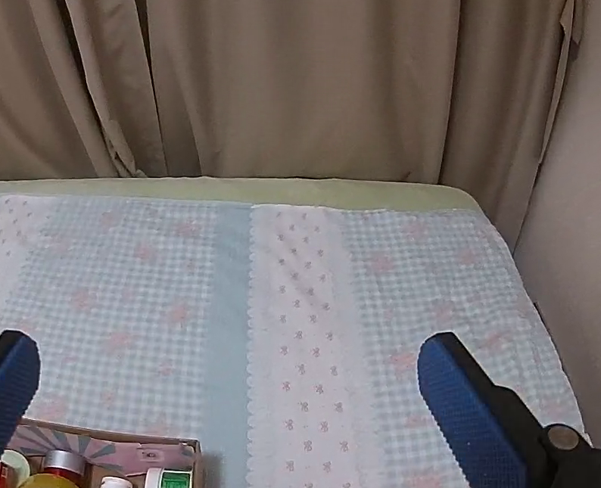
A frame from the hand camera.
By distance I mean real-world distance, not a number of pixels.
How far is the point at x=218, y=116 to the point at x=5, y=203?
About 19.6 inches.
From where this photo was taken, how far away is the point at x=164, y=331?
26.0 inches or so.
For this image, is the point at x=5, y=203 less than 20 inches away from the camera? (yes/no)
No
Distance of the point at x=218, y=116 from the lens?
It's 37.1 inches away.
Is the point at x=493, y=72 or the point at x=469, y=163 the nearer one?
The point at x=493, y=72, I think.
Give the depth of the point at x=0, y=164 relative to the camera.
Maybe 36.6 inches.
